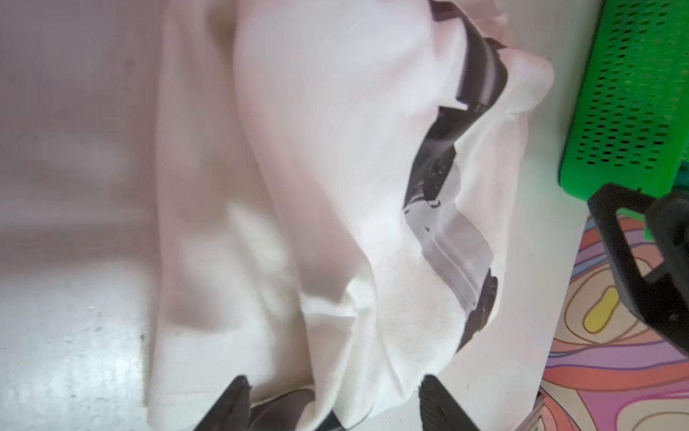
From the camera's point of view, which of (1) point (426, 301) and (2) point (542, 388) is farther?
(2) point (542, 388)

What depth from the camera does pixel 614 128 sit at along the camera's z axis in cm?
31.7

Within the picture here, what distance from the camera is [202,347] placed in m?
0.13

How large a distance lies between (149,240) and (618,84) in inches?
16.72

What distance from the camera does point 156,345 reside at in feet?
0.40

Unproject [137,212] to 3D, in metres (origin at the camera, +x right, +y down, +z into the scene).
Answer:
(-0.075, -0.001, 0.107)

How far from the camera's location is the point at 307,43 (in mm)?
84

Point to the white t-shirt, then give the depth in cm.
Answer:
(322, 145), 9.7 cm

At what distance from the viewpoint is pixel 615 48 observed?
12.59 inches

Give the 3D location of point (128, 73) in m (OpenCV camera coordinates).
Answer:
(-0.070, -0.043, 0.097)

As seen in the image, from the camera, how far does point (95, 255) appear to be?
0.334 feet

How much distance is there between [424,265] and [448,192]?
44 millimetres

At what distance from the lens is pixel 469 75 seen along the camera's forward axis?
14.2 centimetres

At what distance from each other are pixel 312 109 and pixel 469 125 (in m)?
0.10

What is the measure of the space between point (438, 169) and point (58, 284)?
0.544 ft

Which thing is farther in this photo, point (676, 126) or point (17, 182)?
point (676, 126)

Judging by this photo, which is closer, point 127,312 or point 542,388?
point 127,312

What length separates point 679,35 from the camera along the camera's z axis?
28.2cm
